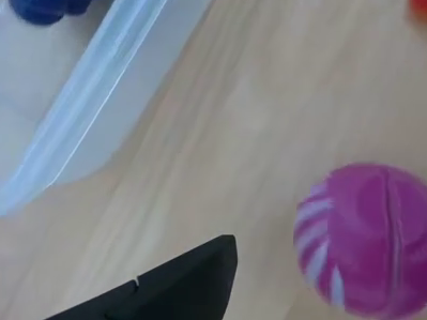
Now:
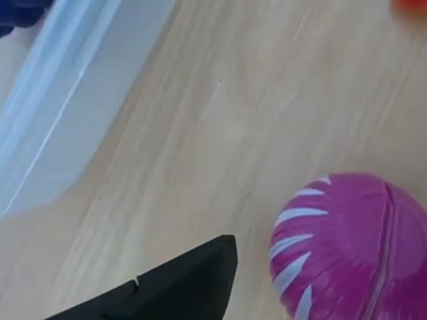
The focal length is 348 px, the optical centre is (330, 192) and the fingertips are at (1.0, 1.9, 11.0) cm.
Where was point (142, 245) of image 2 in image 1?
[160, 237]
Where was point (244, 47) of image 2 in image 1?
[269, 44]
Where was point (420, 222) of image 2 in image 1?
[425, 202]
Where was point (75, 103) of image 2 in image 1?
[116, 94]
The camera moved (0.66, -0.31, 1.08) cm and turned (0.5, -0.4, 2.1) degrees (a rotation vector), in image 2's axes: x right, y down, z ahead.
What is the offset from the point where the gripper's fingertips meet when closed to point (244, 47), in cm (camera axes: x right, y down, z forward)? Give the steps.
Same point in image 1: (269, 44)
Lens distortion: small
Corrected for the turn = (269, 44) rotated by (-0.5, 0.4, -2.1) degrees = (266, 50)
Parallax in x = 266 − 244 = 22 px
Pixels from centre = 266 − 330 = -64 px
Depth = (focal length × move right − pixels from centre × move ahead) ÷ parallax = (348 × 0.66 − (-64) × 1.08) ÷ 22 = (229.68 − (-69.12)) ÷ 22 = 298.8 ÷ 22 = 13.6 cm
Right of the camera = (x − centre x) × depth ÷ focal length = (244 − 330) × 13.6 ÷ 348 = -3.4 cm
Down from the camera = (y − centre y) × depth ÷ focal length = (47 − 192) × 13.6 ÷ 348 = -5.7 cm
From the fingertips = (right, down, depth) − fingertips = (-3.4, -5.7, 13.6) − (1.0, 1.9, 11.0) = (-4.4, -7.6, 2.6) cm
If I closed now, would that point be between the fingertips? no
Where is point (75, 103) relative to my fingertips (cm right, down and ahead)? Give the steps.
Same point in image 1: (116, 94)
Lens distortion: small
Corrected for the turn = (116, 94) rotated by (-0.5, 0.4, -2.1) degrees = (116, 105)
Parallax in x = 116 − 75 = 41 px
Pixels from centre = 116 − 330 = -214 px
Depth = (focal length × move right − pixels from centre × move ahead) ÷ parallax = (348 × 0.66 − (-214) × 1.08) ÷ 41 = (229.68 − (-231.12)) ÷ 41 = 460.8 ÷ 41 = 11.2 cm
Right of the camera = (x − centre x) × depth ÷ focal length = (75 − 330) × 11.2 ÷ 348 = -8.2 cm
Down from the camera = (y − centre y) × depth ÷ focal length = (103 − 192) × 11.2 ÷ 348 = -2.9 cm
From the fingertips = (right, down, depth) − fingertips = (-8.2, -2.9, 11.2) − (1.0, 1.9, 11.0) = (-9.2, -4.8, 0.2) cm
If I closed now, would that point be between the fingertips? no
